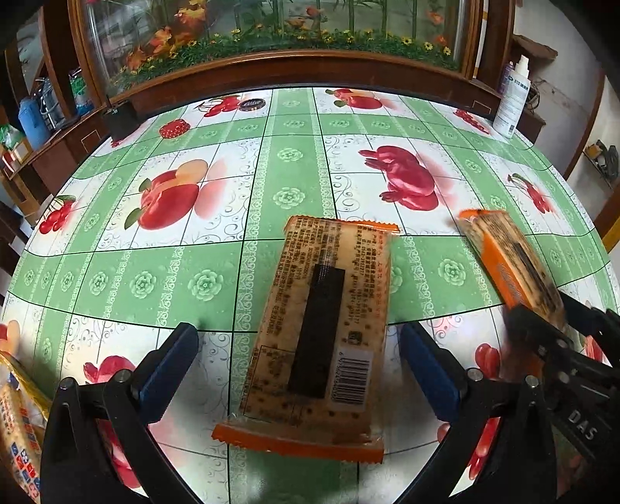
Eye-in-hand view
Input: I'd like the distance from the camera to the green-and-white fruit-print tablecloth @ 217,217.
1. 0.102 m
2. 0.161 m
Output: 2. 0.161 m
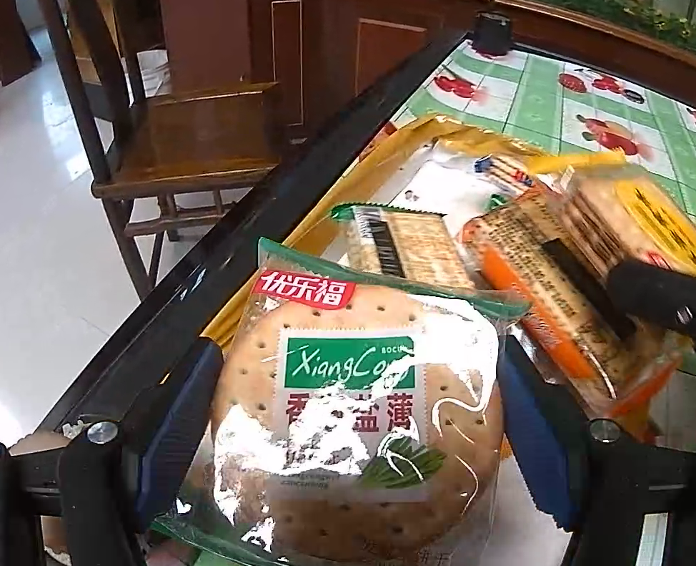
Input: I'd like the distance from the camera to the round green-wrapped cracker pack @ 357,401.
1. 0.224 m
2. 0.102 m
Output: 2. 0.102 m
